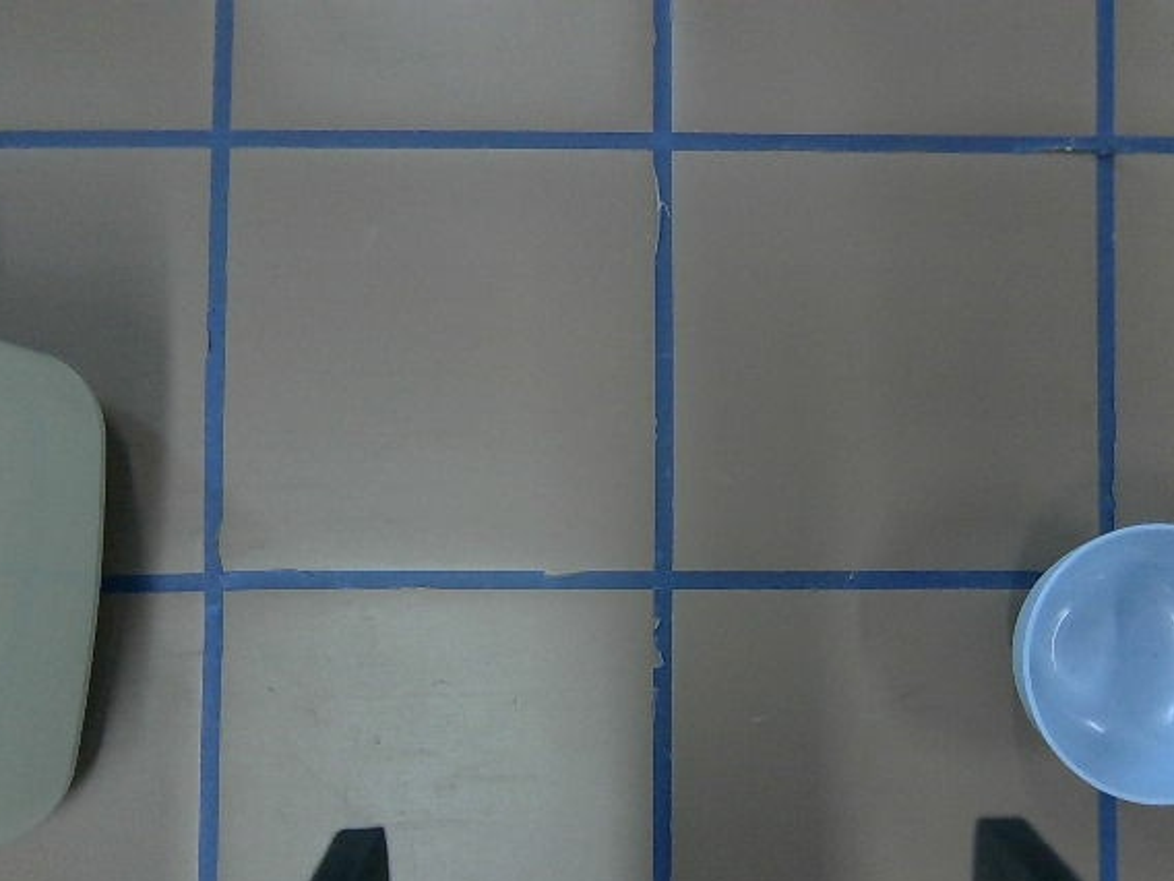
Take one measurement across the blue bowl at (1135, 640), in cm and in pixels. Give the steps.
Real size ≈ 13.3 cm
Opposite edges: (1134, 528), (1134, 801)
Apparent size = 801 - 528 = 273 px
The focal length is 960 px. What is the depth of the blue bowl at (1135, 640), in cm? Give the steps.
Distance = focal length · real size / apparent size = 960 · 13.3 / 273 = 46.8 cm
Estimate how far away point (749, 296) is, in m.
0.518
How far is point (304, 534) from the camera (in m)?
0.509
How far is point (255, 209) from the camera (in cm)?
51.4
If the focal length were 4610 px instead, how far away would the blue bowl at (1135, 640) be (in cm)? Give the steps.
Distance = focal length · real size / apparent size = 4610 · 13.3 / 273 = 224.6 cm
